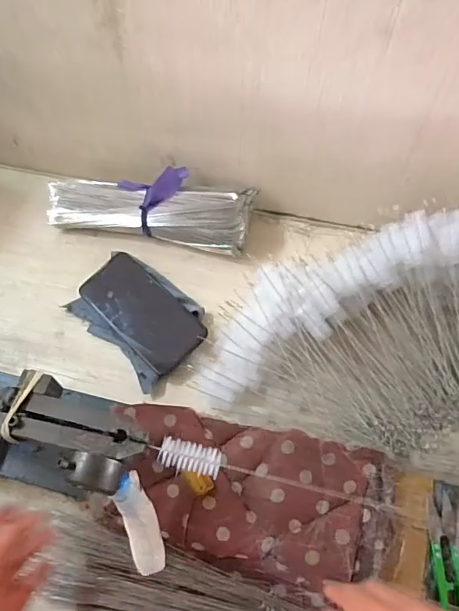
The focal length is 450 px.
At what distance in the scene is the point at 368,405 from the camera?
0.478 meters

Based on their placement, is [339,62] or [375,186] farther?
[375,186]

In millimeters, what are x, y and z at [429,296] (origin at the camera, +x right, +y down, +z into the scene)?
(219, -7, 515)

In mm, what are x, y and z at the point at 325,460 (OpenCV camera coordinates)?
(87, 143, 405)

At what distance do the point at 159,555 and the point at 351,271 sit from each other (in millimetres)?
346

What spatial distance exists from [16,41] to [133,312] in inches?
12.26

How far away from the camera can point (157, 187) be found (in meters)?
0.557

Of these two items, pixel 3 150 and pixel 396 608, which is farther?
pixel 3 150

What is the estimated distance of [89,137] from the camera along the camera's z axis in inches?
23.58

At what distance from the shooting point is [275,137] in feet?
1.763

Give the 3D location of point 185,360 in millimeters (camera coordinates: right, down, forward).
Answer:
(-51, 64, 506)

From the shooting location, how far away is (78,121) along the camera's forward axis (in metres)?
0.582

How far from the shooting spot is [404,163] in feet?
1.740

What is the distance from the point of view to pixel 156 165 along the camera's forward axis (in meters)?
0.607

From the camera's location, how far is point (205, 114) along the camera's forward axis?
0.536 meters

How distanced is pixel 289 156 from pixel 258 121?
0.183ft

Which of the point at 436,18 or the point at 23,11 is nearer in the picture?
the point at 436,18

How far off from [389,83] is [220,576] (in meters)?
0.491

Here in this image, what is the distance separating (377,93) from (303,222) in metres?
0.189

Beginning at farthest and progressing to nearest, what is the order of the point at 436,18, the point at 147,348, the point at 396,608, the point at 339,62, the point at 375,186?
the point at 375,186, the point at 147,348, the point at 339,62, the point at 436,18, the point at 396,608

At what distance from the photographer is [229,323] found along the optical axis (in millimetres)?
486

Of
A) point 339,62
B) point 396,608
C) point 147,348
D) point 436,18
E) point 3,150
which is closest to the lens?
point 396,608

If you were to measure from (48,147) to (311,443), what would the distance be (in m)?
0.525
